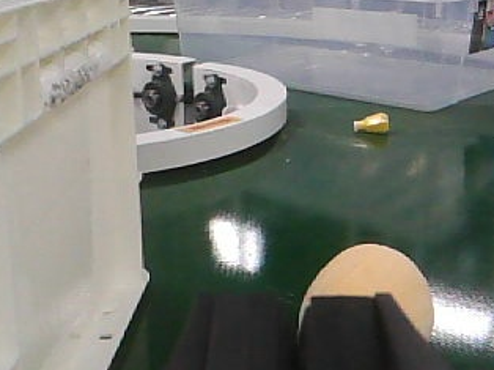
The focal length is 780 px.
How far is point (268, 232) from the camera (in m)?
0.673
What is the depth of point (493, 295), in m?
0.554
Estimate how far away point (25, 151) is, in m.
0.349
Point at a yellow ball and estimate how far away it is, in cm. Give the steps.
Location: (368, 279)
Edges: (315, 277), (431, 296)
Apparent span = sqrt((431 - 315)^2 + (296 - 277)^2) = 118 px
Real span ≈ 6.9 cm
Depth = focal length * real span / apparent span = 780 * 6.9 / 118 = 45.6 cm
